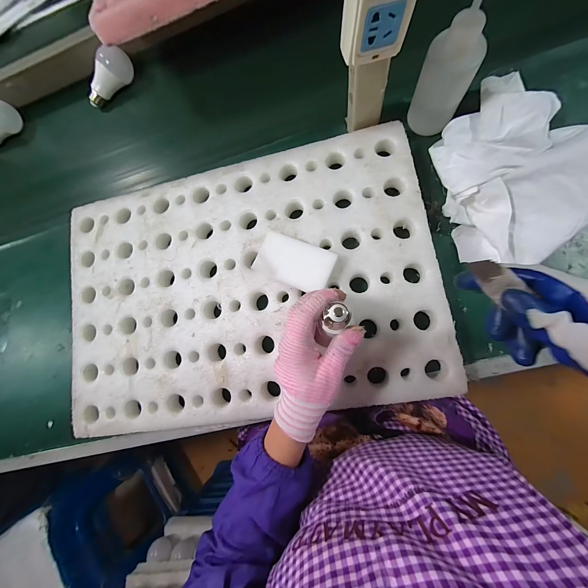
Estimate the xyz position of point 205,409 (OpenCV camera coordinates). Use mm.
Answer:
(-121, 159, 363)

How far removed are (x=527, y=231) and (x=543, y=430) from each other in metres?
1.110

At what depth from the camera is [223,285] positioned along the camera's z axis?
38.5cm

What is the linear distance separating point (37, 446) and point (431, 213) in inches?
28.61

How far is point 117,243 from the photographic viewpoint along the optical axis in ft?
1.424

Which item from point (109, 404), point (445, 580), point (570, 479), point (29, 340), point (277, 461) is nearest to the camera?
point (445, 580)

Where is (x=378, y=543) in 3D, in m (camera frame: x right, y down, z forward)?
(0.065, 0.192, 0.203)

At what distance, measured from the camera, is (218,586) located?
0.825ft

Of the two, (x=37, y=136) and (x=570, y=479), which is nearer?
(x=37, y=136)

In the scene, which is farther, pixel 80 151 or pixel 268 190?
pixel 80 151

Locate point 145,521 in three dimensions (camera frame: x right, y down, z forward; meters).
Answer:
(-0.616, 0.944, 1.096)

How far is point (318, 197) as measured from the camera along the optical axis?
0.379 metres

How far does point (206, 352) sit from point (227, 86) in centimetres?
54.3

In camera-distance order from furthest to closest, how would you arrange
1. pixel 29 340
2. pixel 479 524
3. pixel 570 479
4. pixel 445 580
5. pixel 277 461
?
1. pixel 570 479
2. pixel 29 340
3. pixel 277 461
4. pixel 479 524
5. pixel 445 580

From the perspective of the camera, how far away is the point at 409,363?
0.330 m

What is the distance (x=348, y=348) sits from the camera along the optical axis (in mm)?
252

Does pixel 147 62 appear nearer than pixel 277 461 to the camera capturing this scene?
No

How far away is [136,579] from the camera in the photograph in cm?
60.6

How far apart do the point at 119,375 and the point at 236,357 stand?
0.186 meters

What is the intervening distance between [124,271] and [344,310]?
1.190ft

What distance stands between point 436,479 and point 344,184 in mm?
358

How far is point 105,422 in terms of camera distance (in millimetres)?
387

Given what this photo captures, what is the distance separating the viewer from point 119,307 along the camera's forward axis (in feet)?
1.350
